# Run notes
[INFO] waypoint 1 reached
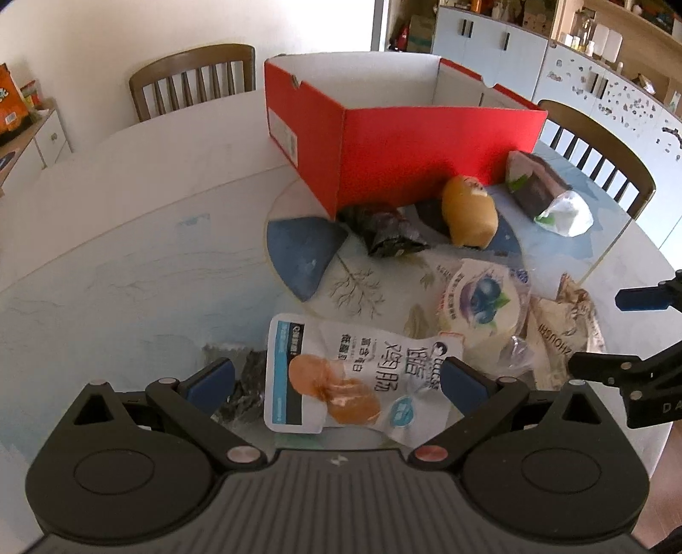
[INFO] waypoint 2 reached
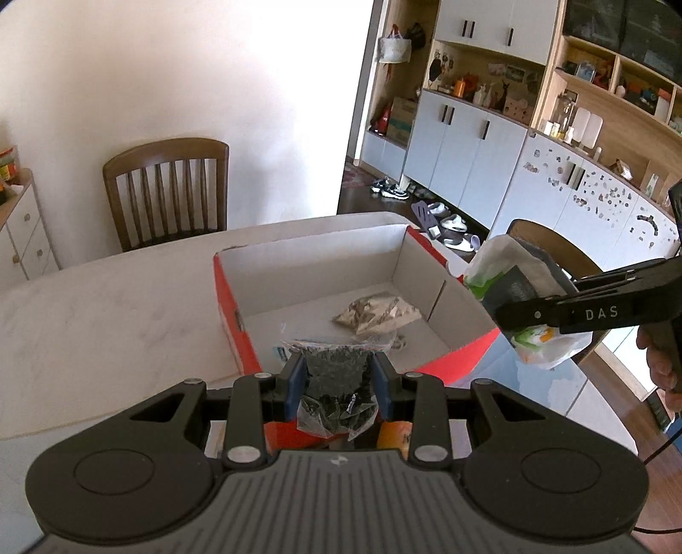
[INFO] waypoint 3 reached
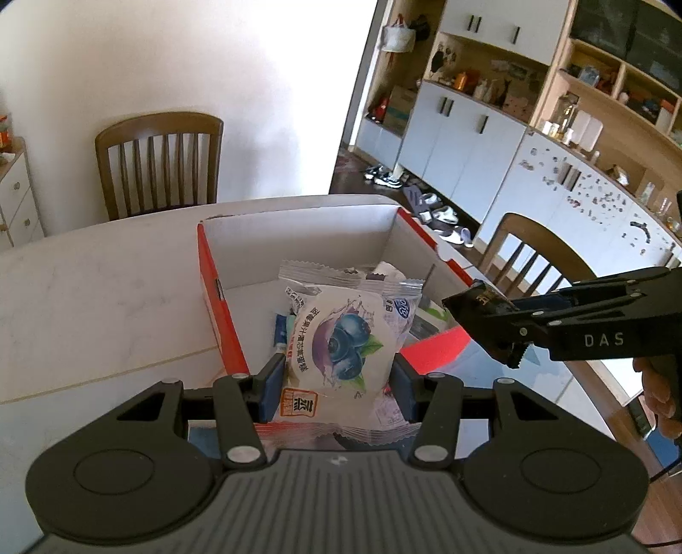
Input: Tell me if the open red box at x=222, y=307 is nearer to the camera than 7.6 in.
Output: No
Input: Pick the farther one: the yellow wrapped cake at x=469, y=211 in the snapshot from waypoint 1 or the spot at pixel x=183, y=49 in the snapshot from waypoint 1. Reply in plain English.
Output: The spot at pixel x=183, y=49 in the snapshot from waypoint 1.
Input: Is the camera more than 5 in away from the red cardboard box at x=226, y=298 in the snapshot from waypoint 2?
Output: Yes
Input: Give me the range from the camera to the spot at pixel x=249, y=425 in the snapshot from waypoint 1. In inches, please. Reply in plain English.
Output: Around 6.8 in.
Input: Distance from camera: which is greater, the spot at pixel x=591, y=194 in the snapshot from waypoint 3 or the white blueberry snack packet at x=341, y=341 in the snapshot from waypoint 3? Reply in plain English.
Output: The spot at pixel x=591, y=194 in the snapshot from waypoint 3, it's more distant.
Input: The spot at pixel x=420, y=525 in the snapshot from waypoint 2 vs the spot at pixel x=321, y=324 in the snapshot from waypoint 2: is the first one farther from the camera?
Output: No
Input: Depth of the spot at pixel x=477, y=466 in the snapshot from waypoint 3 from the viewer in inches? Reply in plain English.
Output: Roughly 2.1 in from the viewpoint.
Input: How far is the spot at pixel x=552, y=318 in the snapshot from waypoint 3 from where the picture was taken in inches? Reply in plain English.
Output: 5.7 in.
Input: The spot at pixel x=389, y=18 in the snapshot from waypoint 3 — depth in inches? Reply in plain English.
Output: 85.9 in or so.
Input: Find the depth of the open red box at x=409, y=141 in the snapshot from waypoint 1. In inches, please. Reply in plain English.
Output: The depth is 9.4 in.
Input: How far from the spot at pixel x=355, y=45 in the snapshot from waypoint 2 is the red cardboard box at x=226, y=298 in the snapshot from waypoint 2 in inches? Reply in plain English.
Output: It comes to 47.8 in.
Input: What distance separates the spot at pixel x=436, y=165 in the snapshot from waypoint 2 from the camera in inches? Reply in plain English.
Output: Estimated at 93.3 in.
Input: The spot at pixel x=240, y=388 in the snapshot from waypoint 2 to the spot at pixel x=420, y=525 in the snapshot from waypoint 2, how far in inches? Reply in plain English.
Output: ~2.7 in
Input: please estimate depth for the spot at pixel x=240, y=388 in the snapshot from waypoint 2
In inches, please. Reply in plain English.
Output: Somewhere near 3.6 in.
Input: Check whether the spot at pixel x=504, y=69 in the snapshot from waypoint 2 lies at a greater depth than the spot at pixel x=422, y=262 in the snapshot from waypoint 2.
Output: Yes
